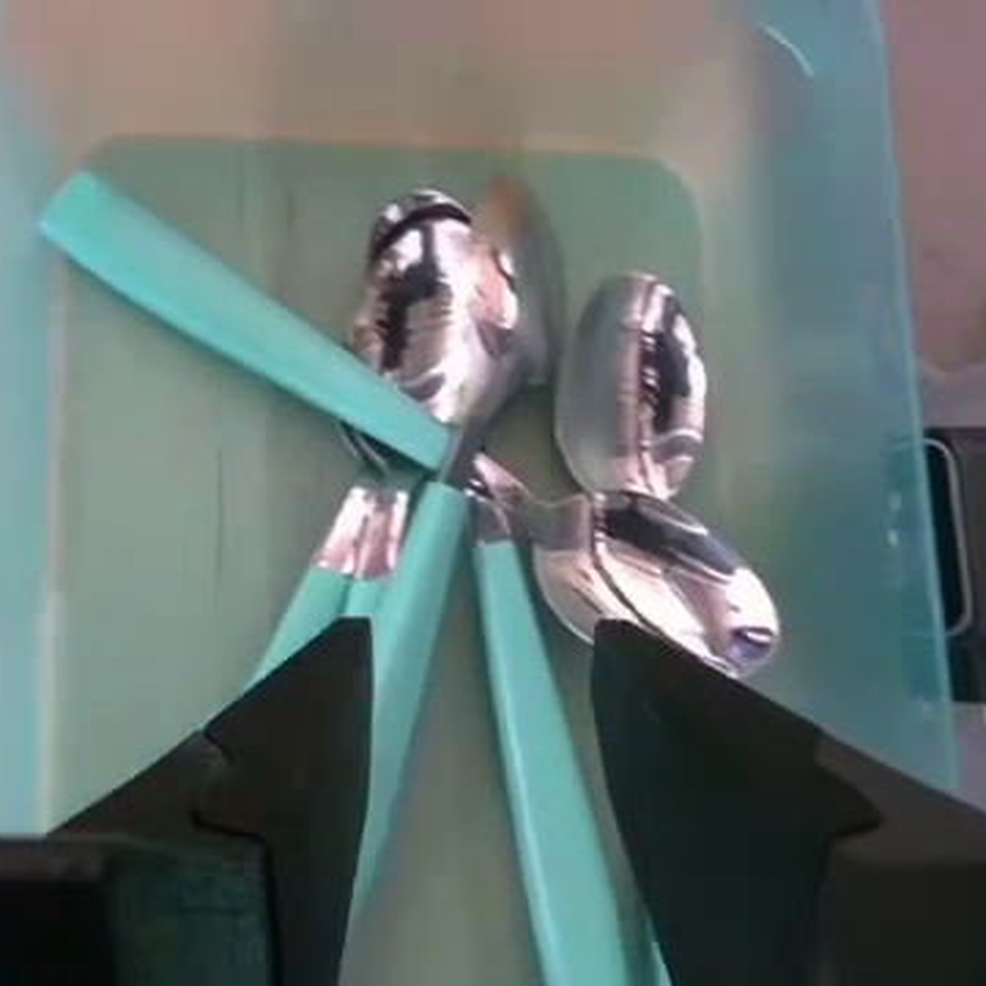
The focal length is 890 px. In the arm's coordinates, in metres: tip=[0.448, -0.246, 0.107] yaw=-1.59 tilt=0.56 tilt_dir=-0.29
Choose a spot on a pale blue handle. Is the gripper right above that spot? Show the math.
Pale blue handle: at (162, 272)
Where the gripper would land: (390, 661)
Offset right in the image ~ -0.053 m
Offset up in the image ~ 0.087 m
Image right, in the arm's axes = (cos(yaw), sin(yaw)) = (cos(-1.59), sin(-1.59)) = (-0.019, -1.000)
Image up, in the arm's axes = (-sin(yaw), cos(yaw)) = (1.000, -0.019)
Move = offset right * image right + offset up * image up = -0.053 * (-0.019, -1.000) + 0.087 * (1.000, -0.019) = (0.088, 0.051) m
New position = tip + move = (0.448, -0.246) + (0.088, 0.051) = (0.536, -0.195) m
Distance to move = sqrt(0.088**2 + 0.051**2) = 0.102 m
Lined up (within 0.02 m)? 0.102 >= 0.02, so no
